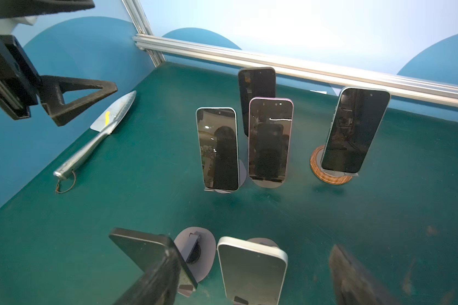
Which way and how far, on each of its three axes, should the hand travel to reach the white-edged phone located at (253, 273) in centimeters? No need to be exact. Just the number. Use signs: + is right and down and forward.
Answer: 0, 12, 6
What's the forward offset of the black phone located at (140, 241) from the fingertips along the tool axis in centimeters? No need to be exact. Just the number.
Answer: 7
How much lateral travel brings the tool tip in line with the black phone located at (140, 241) in centimeters? No need to be exact. Just the number. Count right as positive.
Answer: -11
